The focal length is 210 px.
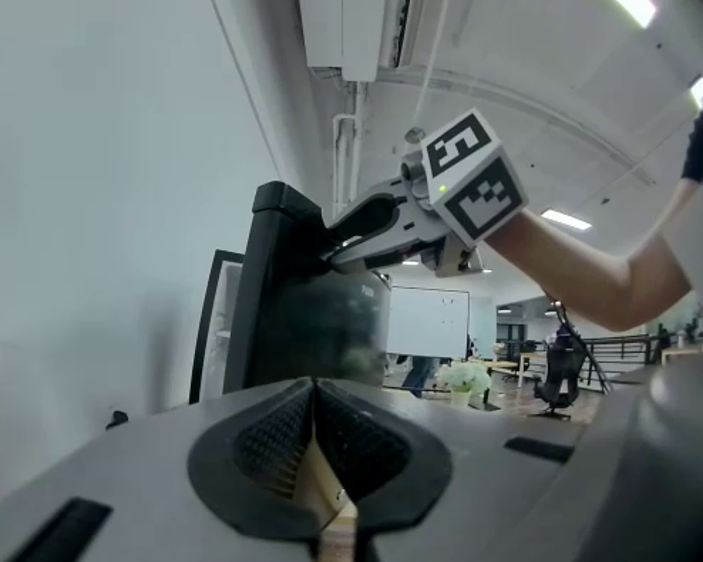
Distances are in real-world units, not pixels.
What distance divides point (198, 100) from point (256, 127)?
1.817ft

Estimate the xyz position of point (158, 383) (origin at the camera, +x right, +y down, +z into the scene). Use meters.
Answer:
(-0.587, 0.336, 0.473)

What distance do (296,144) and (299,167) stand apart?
0.284m

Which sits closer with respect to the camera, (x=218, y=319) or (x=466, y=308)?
(x=218, y=319)

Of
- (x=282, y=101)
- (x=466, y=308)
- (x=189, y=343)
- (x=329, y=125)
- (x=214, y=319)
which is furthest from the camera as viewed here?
(x=466, y=308)

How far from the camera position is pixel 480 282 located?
221.99 inches

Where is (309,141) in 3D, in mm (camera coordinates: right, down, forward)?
(-492, -1822, 2450)

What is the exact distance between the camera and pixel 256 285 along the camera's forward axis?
17.0cm

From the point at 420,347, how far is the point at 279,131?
295.0 cm

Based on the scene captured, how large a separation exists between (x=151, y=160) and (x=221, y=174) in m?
0.378

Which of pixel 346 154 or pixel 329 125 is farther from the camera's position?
pixel 329 125

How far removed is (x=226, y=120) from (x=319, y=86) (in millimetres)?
1875

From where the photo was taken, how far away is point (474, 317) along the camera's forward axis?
19.461ft

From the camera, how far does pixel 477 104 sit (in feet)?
6.812

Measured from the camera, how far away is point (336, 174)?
2373 mm

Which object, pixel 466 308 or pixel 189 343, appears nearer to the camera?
pixel 189 343

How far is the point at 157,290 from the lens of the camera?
0.472m

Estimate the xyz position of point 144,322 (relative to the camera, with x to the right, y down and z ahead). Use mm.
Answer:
(-566, 123, 426)

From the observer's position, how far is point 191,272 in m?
0.632

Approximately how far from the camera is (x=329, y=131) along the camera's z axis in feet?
8.492

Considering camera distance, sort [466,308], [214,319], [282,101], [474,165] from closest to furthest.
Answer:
[474,165] → [214,319] → [282,101] → [466,308]

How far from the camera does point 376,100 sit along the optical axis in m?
2.205

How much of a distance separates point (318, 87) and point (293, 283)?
264.8 cm
